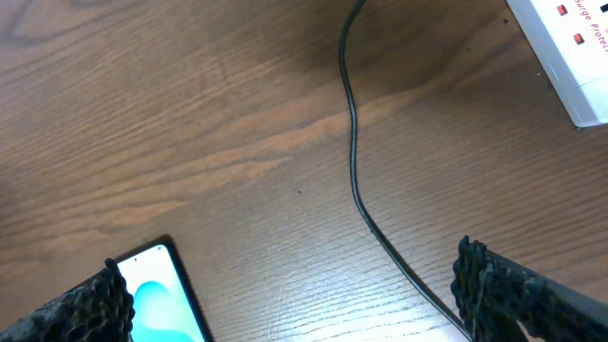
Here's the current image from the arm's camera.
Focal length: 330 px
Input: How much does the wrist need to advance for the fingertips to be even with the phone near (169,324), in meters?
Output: ~0.140 m
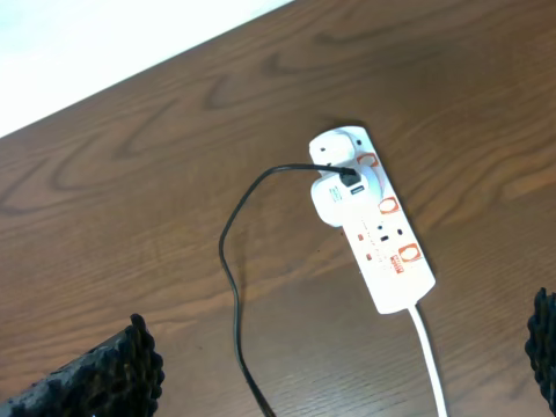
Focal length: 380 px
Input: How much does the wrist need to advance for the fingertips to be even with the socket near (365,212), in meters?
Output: ~0.288 m
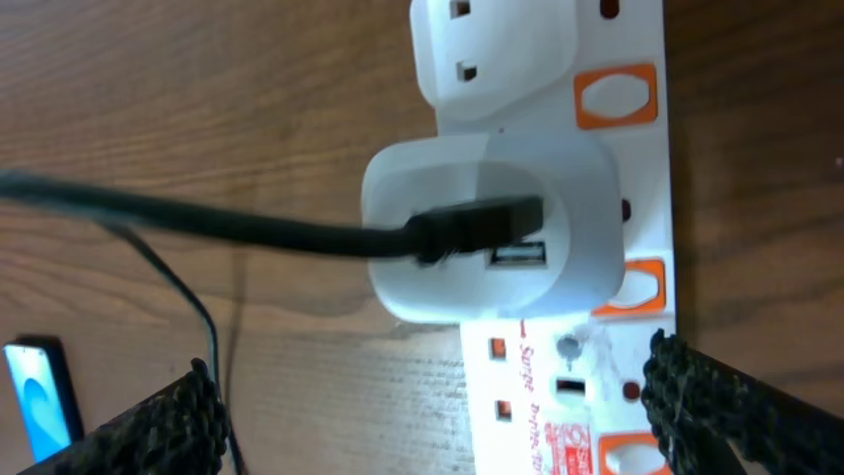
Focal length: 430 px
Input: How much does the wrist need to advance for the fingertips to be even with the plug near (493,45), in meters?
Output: ~0.061 m
